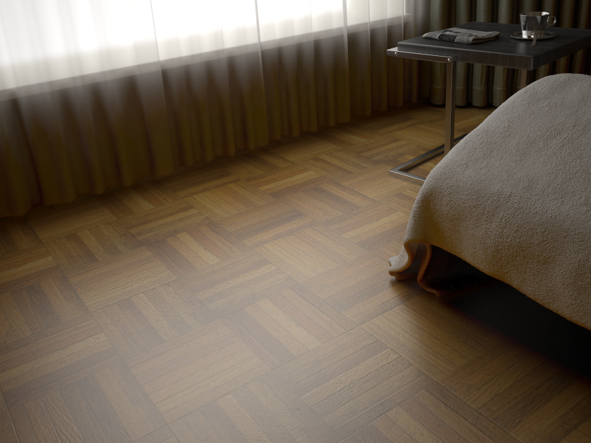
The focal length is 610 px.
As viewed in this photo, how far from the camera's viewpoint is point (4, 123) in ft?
6.73

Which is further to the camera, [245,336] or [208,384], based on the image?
[245,336]

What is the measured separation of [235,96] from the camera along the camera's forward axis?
257cm

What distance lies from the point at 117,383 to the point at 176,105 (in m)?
1.30

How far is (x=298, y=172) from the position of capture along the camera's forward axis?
2.48m

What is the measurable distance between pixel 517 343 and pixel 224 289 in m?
0.78

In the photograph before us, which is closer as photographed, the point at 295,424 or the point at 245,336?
the point at 295,424

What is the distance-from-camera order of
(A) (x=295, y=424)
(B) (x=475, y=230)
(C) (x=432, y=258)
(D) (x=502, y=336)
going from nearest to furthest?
(A) (x=295, y=424), (B) (x=475, y=230), (D) (x=502, y=336), (C) (x=432, y=258)

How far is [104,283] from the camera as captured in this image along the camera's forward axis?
182 centimetres

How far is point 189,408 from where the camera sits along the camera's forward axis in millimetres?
1332

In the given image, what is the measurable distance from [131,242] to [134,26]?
2.61ft

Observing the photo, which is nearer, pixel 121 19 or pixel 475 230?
pixel 475 230

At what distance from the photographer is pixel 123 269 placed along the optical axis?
6.17ft

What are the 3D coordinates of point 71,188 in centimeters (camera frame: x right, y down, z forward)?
(-83, -12, 225)

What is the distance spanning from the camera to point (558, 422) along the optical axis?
1.22 metres

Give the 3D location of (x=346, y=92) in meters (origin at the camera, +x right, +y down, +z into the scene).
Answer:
(0.24, -0.61, 2.84)

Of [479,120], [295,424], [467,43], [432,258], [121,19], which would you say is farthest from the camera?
[479,120]

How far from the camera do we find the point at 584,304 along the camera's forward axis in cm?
118

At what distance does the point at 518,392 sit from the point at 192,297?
2.86ft

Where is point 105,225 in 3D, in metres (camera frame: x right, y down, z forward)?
(-0.67, 0.01, 2.17)

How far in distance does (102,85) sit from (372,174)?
3.54 feet

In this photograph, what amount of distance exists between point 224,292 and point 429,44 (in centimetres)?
111

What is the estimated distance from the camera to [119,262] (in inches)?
75.6
